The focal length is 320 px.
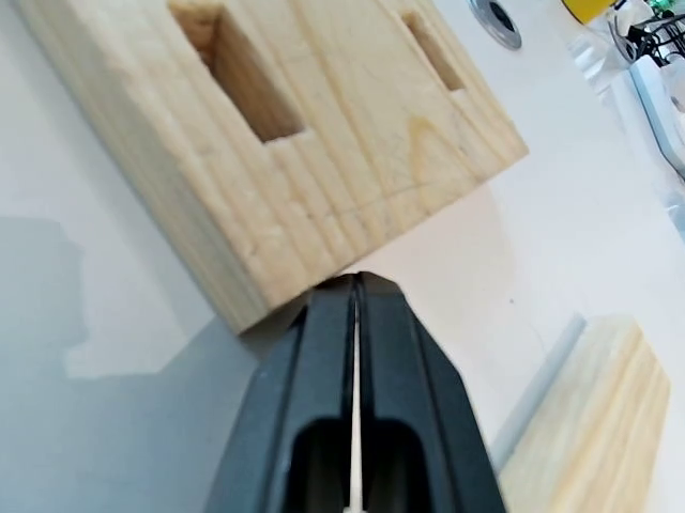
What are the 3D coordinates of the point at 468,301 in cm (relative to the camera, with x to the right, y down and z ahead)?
(4.7, 1.2, 12.8)

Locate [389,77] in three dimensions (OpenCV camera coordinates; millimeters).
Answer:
(13, -64, 107)

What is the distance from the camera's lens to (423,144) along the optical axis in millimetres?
106

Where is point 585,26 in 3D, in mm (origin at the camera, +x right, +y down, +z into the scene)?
(322, -333, 434)

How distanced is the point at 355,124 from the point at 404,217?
0.03 metres

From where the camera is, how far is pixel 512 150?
5.34 inches

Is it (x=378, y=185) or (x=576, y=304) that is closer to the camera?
(x=378, y=185)

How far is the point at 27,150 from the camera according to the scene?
2.96 inches

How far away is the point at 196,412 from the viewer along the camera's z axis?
7.6cm

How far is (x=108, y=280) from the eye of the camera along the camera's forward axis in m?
0.07

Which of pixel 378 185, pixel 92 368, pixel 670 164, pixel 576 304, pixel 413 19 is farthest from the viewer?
pixel 670 164

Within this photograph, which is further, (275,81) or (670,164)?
(670,164)

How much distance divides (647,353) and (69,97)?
0.820 ft

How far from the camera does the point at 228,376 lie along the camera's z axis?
3.17 inches

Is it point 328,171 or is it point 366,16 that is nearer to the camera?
point 328,171

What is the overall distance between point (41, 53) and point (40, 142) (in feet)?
0.09

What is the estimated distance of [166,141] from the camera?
2.74 inches

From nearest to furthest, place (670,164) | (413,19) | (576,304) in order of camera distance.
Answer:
(413,19)
(576,304)
(670,164)

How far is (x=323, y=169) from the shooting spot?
0.275 feet

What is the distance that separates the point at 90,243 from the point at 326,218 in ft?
0.18

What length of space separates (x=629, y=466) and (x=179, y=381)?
166 millimetres

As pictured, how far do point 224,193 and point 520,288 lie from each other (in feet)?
0.44

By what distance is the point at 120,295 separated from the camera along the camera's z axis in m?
0.07
